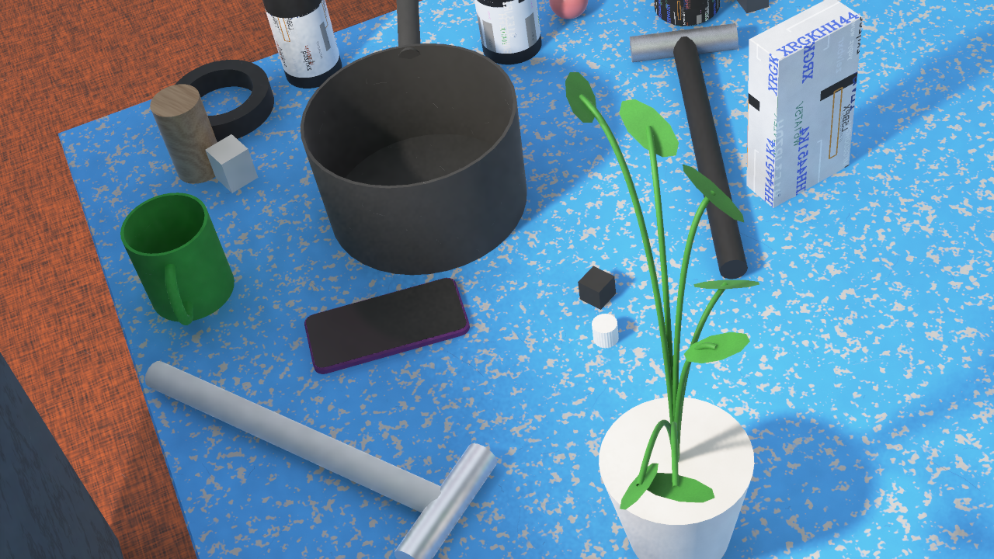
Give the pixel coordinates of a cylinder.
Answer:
(185, 131)

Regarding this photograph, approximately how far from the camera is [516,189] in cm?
124.3

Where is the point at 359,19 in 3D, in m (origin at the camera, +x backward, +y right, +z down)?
(-2.740, -0.282, -0.532)

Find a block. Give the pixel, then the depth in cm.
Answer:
[231,163], 132.9 cm

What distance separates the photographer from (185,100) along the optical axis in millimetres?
1316

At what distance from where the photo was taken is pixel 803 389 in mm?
1101

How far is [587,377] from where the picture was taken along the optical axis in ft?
3.73

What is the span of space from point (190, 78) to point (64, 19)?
5.195ft

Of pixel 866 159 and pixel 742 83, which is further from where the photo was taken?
pixel 742 83

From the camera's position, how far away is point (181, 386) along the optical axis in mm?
1155

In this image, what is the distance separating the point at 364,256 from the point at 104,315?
1152 millimetres

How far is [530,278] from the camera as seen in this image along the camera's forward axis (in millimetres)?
1222

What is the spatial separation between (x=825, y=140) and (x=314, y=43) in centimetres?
54.1

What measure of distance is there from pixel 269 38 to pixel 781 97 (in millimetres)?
1772

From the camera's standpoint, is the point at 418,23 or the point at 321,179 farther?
the point at 418,23

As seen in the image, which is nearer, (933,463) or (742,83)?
(933,463)

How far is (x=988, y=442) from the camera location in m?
1.04

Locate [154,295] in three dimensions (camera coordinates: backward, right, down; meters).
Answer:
(-1.220, -0.312, 0.014)

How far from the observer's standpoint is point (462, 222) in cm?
120.3
